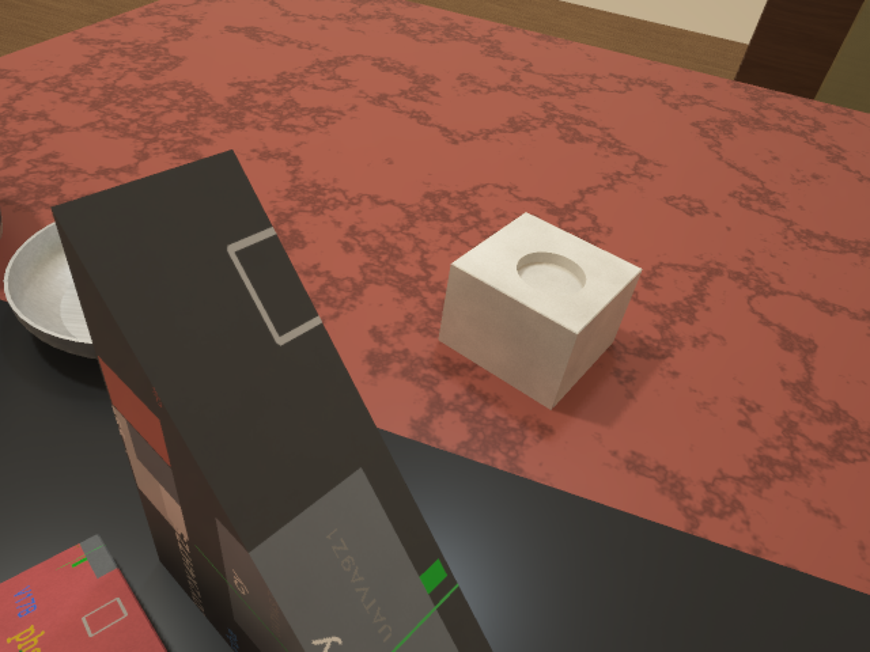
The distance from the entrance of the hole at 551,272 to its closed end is 0.6 centimetres.
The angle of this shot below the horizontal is 41°.
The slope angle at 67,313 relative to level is 2°.
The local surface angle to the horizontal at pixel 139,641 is 30°.
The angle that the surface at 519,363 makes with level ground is 90°.
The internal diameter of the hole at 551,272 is 3.2 centimetres.
